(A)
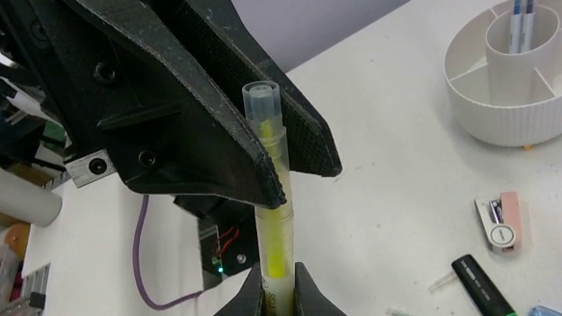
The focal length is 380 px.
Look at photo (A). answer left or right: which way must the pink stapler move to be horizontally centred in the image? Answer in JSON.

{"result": "left"}

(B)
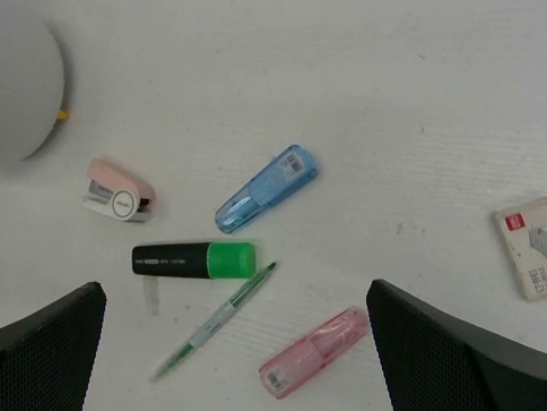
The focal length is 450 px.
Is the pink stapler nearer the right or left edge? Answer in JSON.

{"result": "left"}

